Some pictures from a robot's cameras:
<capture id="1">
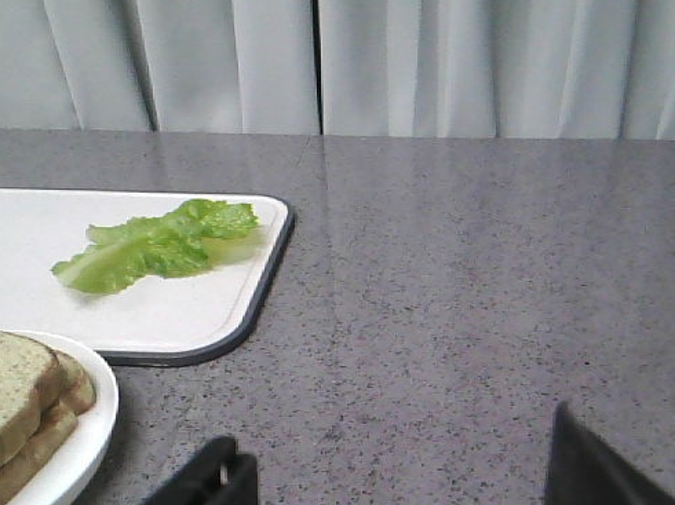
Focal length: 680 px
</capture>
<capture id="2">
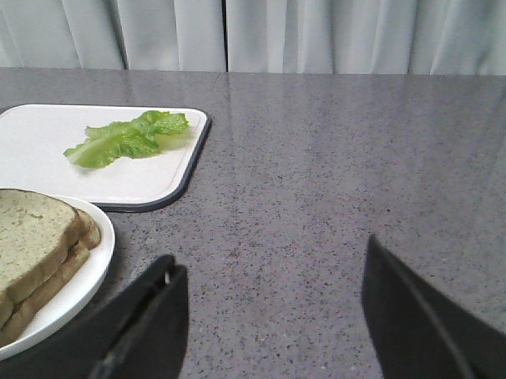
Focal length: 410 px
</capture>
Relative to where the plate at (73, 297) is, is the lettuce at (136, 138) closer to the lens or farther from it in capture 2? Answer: farther
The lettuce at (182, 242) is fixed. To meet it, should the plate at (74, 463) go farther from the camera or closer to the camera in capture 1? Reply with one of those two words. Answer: farther
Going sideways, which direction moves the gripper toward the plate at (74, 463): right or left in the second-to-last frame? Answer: left
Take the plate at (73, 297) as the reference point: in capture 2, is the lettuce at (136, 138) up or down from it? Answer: up
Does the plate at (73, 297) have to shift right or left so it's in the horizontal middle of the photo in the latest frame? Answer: right
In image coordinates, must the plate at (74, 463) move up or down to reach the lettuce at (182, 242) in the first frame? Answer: up
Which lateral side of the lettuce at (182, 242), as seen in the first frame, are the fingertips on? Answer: right
